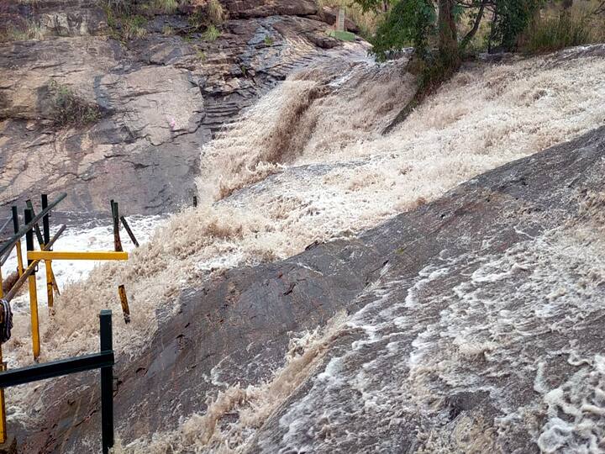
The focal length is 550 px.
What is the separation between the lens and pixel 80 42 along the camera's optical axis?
40.1 feet

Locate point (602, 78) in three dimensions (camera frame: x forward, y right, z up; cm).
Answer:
(617, 336, 166)

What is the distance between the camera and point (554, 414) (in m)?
2.02

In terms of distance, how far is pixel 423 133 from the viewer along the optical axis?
7.00m

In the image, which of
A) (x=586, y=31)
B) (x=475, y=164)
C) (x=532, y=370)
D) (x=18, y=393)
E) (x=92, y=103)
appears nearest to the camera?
(x=532, y=370)

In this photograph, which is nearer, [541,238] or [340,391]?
[340,391]

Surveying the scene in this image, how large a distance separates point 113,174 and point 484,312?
331 inches

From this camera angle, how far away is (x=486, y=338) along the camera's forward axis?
256cm

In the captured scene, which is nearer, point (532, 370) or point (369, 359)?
point (532, 370)

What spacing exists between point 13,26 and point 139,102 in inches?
152

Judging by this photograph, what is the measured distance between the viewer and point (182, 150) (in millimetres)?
10555

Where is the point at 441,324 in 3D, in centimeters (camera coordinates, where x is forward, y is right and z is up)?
(280, 71, -50)

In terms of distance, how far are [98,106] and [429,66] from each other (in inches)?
255

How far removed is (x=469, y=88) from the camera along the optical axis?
8.00 m

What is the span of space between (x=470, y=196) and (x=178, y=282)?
97.2 inches

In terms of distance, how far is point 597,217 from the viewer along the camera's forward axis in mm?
3264

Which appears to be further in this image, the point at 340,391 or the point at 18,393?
the point at 18,393

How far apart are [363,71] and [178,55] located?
454 centimetres

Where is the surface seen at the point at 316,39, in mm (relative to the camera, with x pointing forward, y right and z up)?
(13578, 342, 4618)

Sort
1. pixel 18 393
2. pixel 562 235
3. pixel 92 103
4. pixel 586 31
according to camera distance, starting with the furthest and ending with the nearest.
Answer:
pixel 92 103
pixel 586 31
pixel 18 393
pixel 562 235

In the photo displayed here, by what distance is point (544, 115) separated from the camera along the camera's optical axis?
568 centimetres

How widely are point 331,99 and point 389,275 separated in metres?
6.99

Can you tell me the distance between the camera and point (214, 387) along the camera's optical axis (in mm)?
3195
